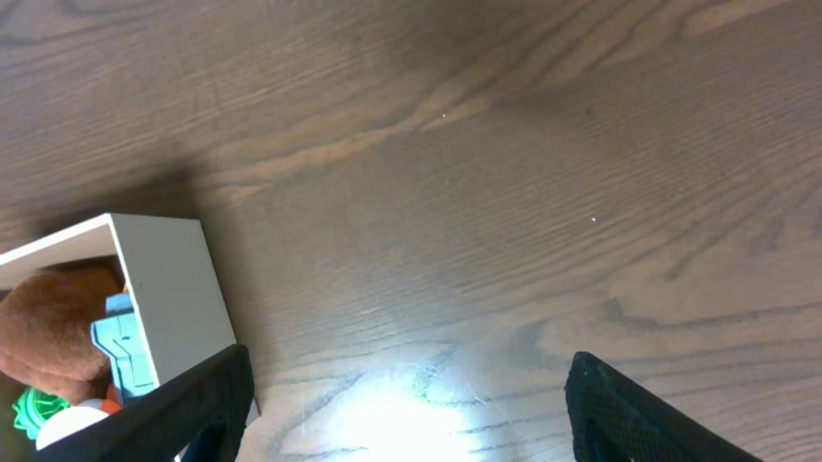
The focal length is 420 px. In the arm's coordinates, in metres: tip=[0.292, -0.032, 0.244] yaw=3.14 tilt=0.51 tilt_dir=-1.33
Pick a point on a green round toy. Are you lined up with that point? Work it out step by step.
Green round toy: at (39, 404)
Going straight down, the gripper lands at: (449, 292)
Gap right in the image ≈ -0.331 m
Gap up in the image ≈ -0.094 m
Image right, in the arm's axes = (cos(yaw), sin(yaw)) = (cos(3.14), sin(3.14)) = (-1.000, 0.002)
Image up, in the arm's axes = (-sin(yaw), cos(yaw)) = (-0.002, -1.000)
Move = gap right · image right + gap up · image up = -0.331 · (-1.000, 0.002) + (-0.094) · (-0.002, -1.000) = (0.331, 0.093) m
New position = tip + move = (0.292, -0.032) + (0.331, 0.093) = (0.623, 0.061) m
Distance to move = √(0.331² + 0.093²) = 0.344 m
Lined up (within 0.02 m)? 0.344 ≥ 0.02, so no
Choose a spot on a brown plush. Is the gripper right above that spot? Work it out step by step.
Brown plush: at (53, 359)
Going straight down, the gripper lands at: (449, 292)
Gap right in the image ≈ -0.288 m
Gap up in the image ≈ -0.049 m
Image right, in the arm's axes = (cos(yaw), sin(yaw)) = (cos(3.14), sin(3.14)) = (-1.000, 0.002)
Image up, in the arm's axes = (-sin(yaw), cos(yaw)) = (-0.002, -1.000)
Move = gap right · image right + gap up · image up = -0.288 · (-1.000, 0.002) + (-0.049) · (-0.002, -1.000) = (0.288, 0.048) m
New position = tip + move = (0.292, -0.032) + (0.288, 0.048) = (0.580, 0.016) m
Distance to move = √(0.288² + 0.048²) = 0.292 m
Lined up (within 0.02 m)? 0.292 ≥ 0.02, so no
